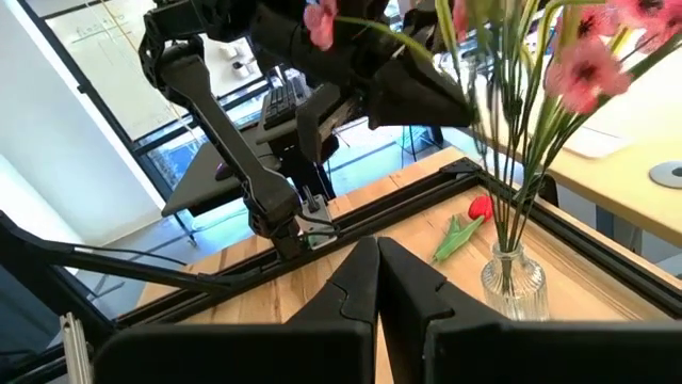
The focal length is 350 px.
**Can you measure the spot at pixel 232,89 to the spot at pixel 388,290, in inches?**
The distance is about 119.8 in.

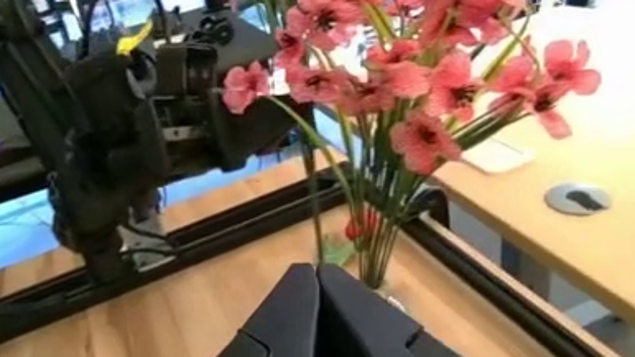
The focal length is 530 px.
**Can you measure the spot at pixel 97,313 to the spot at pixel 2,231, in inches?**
The distance is about 86.2 in.

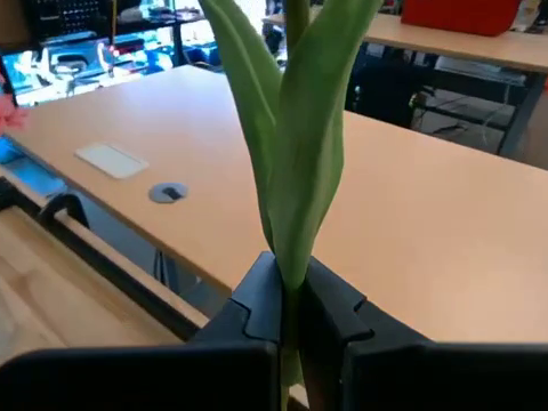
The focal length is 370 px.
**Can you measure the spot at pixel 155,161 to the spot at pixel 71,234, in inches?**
The distance is about 11.4 in.

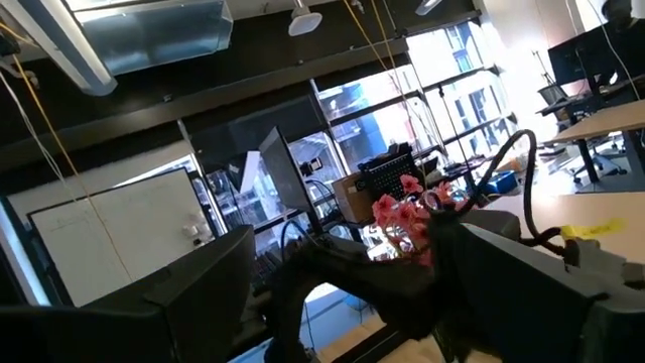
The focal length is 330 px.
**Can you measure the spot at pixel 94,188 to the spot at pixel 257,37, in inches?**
The distance is about 88.9 in.

